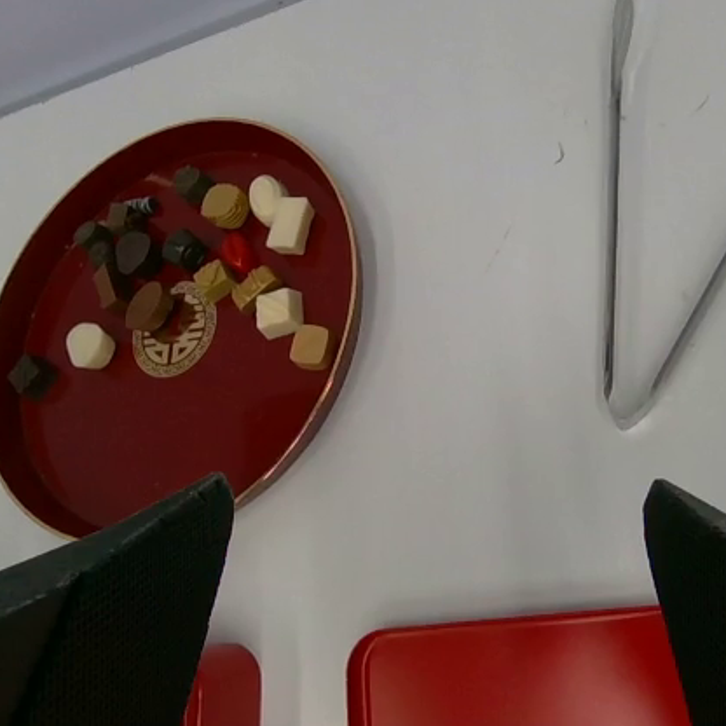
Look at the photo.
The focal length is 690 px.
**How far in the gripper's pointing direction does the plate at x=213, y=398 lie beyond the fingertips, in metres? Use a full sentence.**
The approach-axis offset between the TCP and the plate at x=213, y=398 is 0.207 metres.

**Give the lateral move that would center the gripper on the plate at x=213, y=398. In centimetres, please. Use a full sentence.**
The horizontal offset in the image from the tool tip to the plate at x=213, y=398 is 14.9 centimetres to the left.

